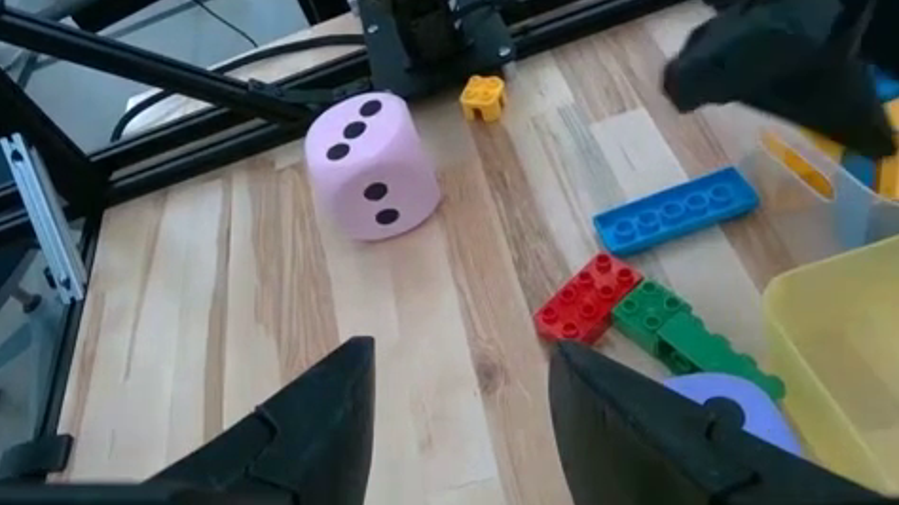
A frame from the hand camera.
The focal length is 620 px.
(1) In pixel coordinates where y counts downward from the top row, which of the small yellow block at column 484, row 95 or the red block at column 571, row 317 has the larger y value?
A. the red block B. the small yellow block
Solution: A. the red block
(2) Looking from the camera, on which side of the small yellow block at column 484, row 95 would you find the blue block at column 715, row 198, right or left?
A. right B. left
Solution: A. right
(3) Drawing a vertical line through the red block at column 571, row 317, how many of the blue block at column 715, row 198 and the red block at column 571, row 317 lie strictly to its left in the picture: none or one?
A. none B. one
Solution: A. none
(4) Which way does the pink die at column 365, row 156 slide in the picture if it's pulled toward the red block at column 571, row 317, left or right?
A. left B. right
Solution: B. right
